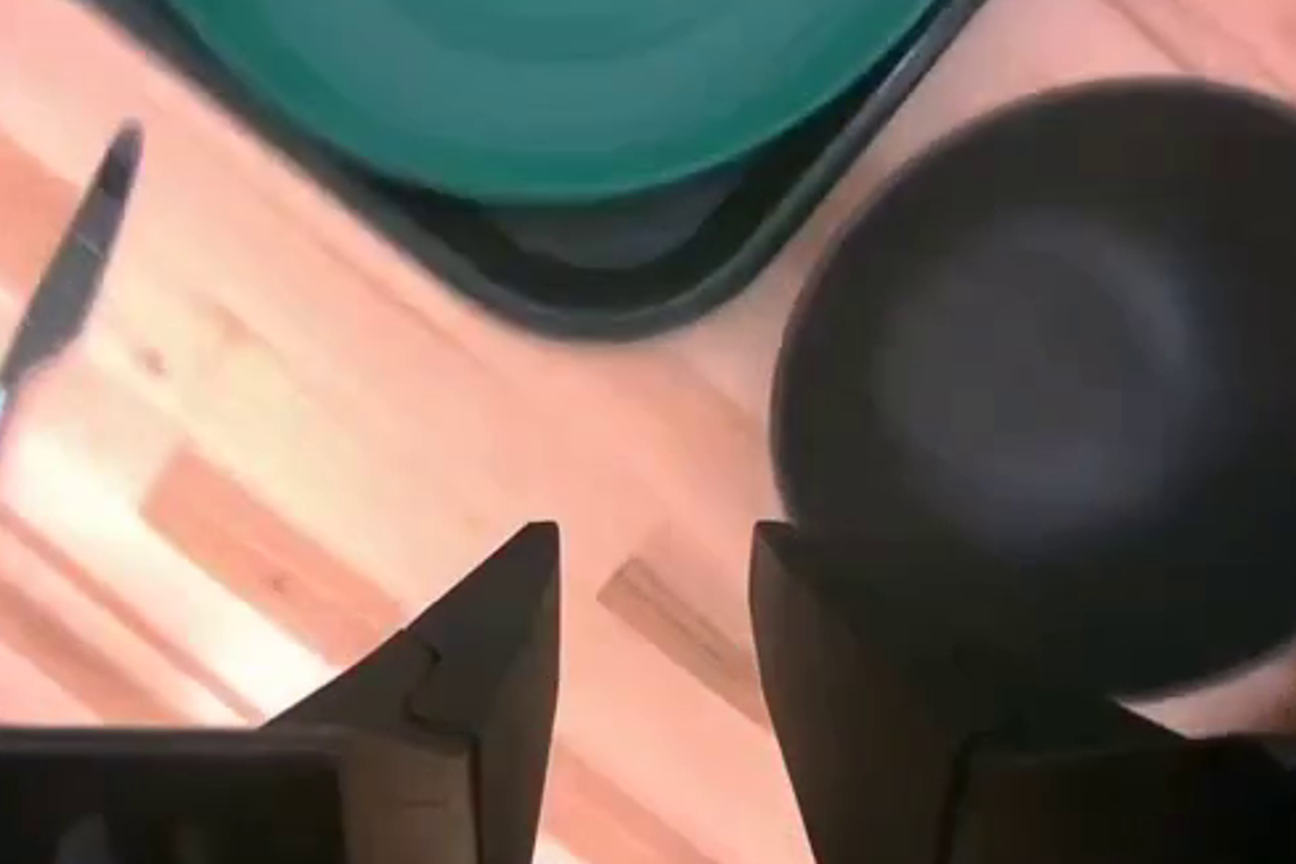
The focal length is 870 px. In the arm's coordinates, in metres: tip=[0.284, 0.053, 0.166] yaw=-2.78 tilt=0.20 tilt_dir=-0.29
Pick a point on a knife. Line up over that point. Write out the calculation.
Knife: pixel (59, 303)
Where the gripper would land: (693, 334)
Gap right in the picture ≈ -0.225 m
Gap up in the picture ≈ 0.007 m
Picture right, in the arm's axes = (cos(yaw), sin(yaw)) = (cos(-2.78), sin(-2.78)) = (-0.935, -0.354)
Picture up, in the arm's axes = (-sin(yaw), cos(yaw)) = (0.354, -0.935)
Move = gap right · picture right + gap up · picture up = -0.225 · (-0.935, -0.354) + 0.007 · (0.354, -0.935) = (0.213, 0.073) m
New position = tip + move = (0.284, 0.053) + (0.213, 0.073) = (0.497, 0.126) m
Distance to move = √(0.213² + 0.073²) = 0.225 m
Lined up already (within 0.02 m)? 0.225 ≥ 0.02, so no
